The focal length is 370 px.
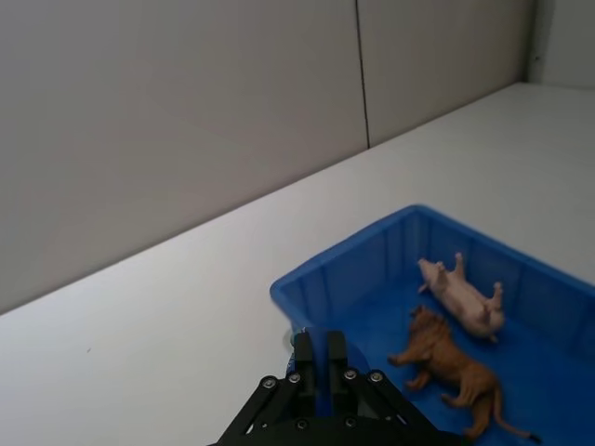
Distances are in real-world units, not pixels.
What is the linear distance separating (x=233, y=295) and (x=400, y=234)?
18.8 centimetres

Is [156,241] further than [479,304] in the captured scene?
Yes

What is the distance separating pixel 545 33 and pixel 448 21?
0.704 feet

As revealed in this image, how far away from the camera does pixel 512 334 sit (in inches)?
11.83

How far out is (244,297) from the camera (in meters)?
0.395

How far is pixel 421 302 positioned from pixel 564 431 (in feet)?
0.449

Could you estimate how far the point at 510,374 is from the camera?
275 mm

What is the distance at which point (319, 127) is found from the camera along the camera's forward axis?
1.925ft

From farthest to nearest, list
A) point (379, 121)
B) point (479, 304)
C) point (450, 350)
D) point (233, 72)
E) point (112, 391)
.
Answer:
point (379, 121), point (233, 72), point (112, 391), point (479, 304), point (450, 350)

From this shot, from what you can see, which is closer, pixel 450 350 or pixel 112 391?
pixel 450 350

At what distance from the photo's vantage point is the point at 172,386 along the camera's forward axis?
320mm

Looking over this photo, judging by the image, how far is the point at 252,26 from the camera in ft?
1.541

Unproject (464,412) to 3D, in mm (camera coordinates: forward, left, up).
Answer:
(260, -118, -139)

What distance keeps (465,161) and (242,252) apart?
36.7 centimetres

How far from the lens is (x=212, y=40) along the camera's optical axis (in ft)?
1.478

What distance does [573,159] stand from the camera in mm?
517

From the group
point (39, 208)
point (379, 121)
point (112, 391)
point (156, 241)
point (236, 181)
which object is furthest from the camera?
point (379, 121)

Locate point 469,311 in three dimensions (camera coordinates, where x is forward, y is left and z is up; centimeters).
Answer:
(29.4, -13.8, -7.6)

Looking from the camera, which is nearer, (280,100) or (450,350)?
(450,350)

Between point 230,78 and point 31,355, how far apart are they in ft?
1.272

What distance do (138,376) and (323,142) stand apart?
16.71 inches

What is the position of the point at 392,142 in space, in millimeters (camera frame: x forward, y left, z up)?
(651, -166, 133)

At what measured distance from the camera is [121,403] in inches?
12.29
